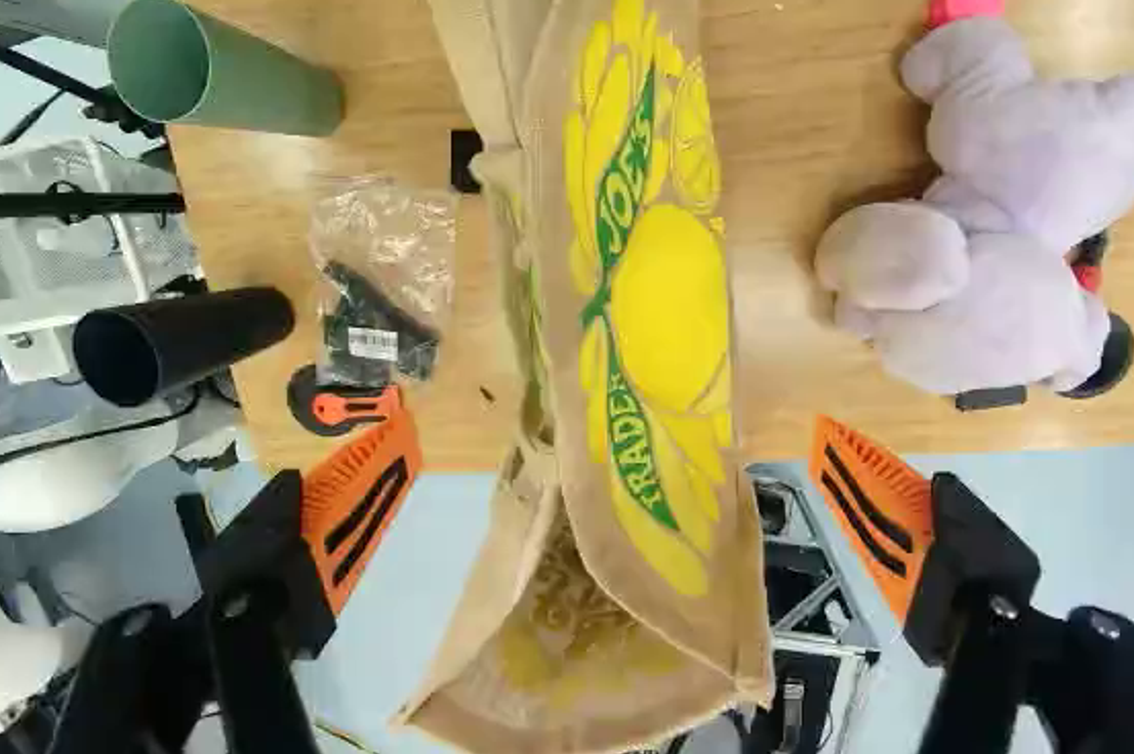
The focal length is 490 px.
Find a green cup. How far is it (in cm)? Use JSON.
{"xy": [187, 68], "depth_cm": 40.0}
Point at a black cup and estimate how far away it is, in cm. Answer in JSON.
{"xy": [240, 324], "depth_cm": 49.5}
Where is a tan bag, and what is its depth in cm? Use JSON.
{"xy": [575, 677], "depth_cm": 27.8}
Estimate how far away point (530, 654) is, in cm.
29.1
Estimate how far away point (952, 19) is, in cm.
41.1
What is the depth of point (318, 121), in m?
0.484
